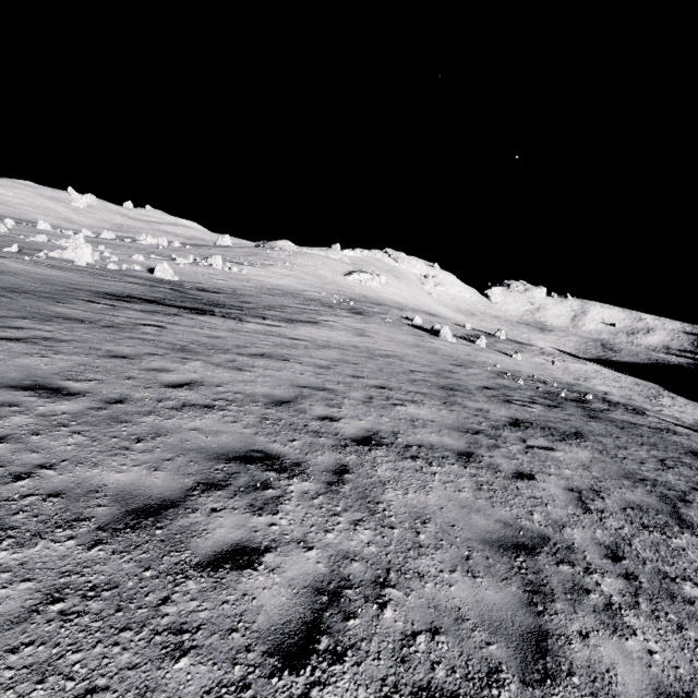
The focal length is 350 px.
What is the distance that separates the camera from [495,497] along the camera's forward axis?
5895 millimetres

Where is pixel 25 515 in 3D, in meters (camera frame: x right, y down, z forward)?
(-3.17, 1.63, 3.42)

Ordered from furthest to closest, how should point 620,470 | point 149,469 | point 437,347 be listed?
point 437,347 → point 620,470 → point 149,469

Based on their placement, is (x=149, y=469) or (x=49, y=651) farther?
(x=149, y=469)

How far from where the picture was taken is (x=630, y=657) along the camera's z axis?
11.3ft

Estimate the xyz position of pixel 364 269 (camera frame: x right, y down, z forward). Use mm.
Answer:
(3577, -17884, 78938)

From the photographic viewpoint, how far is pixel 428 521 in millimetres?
4816

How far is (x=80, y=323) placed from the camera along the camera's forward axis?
10344 millimetres

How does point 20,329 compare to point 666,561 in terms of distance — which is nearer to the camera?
point 666,561

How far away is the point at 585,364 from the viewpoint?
3962 cm

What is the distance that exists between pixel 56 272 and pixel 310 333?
13.9 metres

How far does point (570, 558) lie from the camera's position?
15.6 ft

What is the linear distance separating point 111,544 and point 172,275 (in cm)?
2837

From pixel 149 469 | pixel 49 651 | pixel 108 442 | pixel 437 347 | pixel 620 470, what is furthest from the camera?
pixel 437 347

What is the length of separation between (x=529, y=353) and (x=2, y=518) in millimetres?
41596

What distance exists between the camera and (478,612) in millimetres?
3535

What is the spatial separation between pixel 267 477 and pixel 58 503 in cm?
231

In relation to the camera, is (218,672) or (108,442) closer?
(218,672)

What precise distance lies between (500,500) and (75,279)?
21.0 m

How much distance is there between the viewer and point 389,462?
623 centimetres

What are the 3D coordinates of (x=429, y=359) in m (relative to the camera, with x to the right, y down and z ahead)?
(4.35, 0.56, 18.95)

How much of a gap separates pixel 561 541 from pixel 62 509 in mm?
6327

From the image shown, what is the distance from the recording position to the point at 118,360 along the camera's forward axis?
26.5ft
